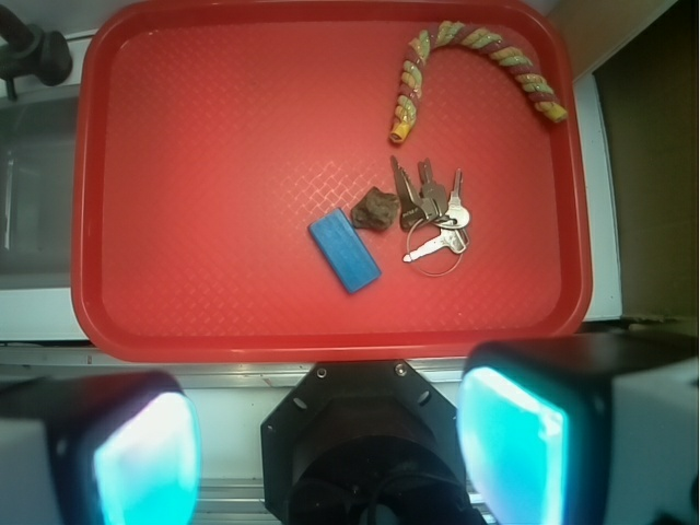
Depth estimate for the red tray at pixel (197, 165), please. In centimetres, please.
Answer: 29.0 centimetres
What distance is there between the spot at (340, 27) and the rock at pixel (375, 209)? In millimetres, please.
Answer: 172 millimetres
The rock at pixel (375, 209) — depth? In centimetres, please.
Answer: 25.7 centimetres
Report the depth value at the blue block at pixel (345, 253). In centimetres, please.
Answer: 27.4 centimetres
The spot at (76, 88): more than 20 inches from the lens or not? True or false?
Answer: false
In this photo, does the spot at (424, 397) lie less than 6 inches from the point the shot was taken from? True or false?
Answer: false
